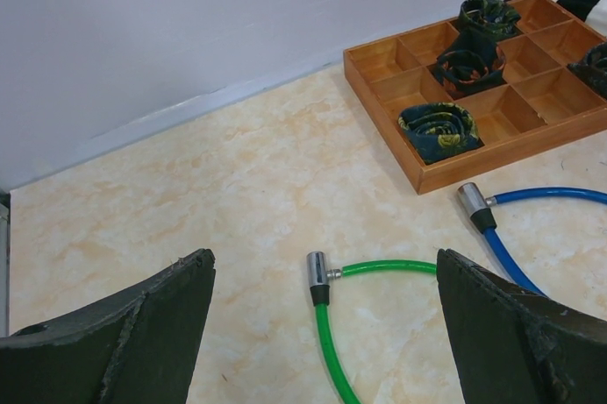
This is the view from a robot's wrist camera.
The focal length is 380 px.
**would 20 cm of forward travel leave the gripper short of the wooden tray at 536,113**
Yes.

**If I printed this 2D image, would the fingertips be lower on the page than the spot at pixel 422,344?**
No.

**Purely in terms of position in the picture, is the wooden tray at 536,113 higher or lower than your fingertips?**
Higher.

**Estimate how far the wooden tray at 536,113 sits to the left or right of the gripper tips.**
Right by 26 cm.

